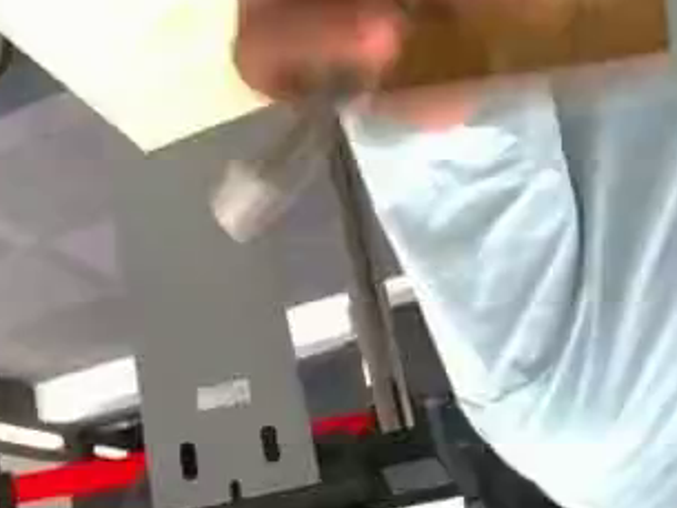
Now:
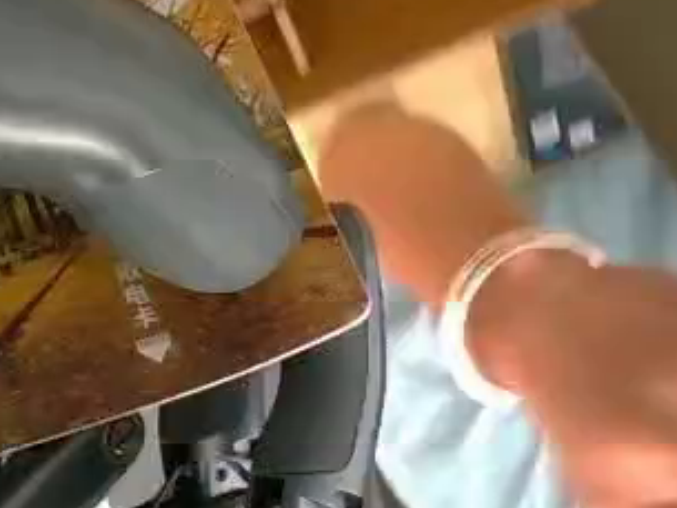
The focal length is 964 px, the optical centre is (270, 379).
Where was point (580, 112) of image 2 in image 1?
out of view
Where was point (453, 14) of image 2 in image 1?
out of view
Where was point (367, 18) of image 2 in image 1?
out of view
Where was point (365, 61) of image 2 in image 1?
out of view
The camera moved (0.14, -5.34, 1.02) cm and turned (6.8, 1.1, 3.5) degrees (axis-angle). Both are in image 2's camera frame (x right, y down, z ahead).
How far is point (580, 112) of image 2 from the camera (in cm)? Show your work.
Same point in image 1: out of view, so can't triangulate
Depth: about 61.2 cm
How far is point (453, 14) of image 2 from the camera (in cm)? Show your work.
Same point in image 1: out of view, so can't triangulate
Depth: about 29.9 cm
